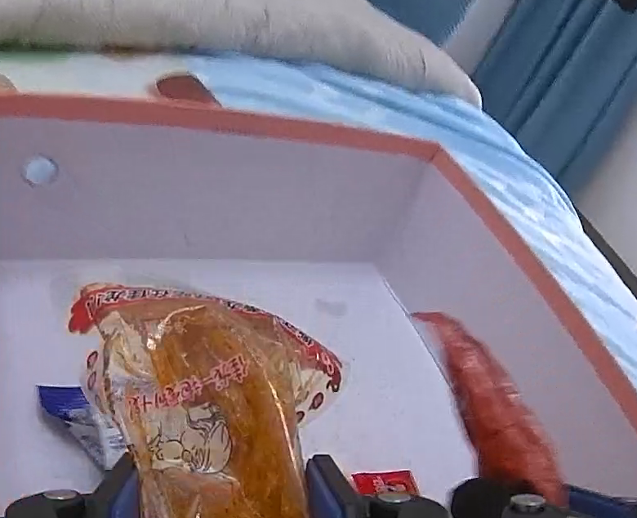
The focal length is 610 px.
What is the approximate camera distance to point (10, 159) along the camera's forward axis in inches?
11.45

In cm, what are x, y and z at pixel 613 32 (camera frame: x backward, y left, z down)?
(-183.3, -103.5, -79.4)

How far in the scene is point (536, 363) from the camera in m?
0.338

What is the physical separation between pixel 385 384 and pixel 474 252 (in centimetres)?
10.2

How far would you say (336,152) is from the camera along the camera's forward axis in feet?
1.260

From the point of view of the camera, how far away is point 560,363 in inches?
12.75

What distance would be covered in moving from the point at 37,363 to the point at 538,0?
2256 mm

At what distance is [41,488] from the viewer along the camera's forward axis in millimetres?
240

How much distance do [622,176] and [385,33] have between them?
63.97 inches

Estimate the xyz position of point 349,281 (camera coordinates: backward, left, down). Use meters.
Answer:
(-0.446, -0.022, 0.016)

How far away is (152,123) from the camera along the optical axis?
1.040 feet

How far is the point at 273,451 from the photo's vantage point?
13.9 centimetres

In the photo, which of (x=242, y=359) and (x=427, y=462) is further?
(x=427, y=462)

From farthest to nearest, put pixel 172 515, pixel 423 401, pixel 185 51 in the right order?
pixel 185 51 > pixel 423 401 > pixel 172 515

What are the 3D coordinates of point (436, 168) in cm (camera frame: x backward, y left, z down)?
(-41.5, -8.2, -6.3)

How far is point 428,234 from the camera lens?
1.389ft

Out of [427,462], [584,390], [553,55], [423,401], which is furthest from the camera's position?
[553,55]

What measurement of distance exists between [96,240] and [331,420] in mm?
176

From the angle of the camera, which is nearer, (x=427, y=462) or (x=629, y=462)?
(x=629, y=462)

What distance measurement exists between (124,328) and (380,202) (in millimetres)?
296

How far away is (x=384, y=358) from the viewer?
0.401m

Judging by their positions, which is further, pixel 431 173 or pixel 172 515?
pixel 431 173

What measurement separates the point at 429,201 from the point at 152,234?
7.44 inches
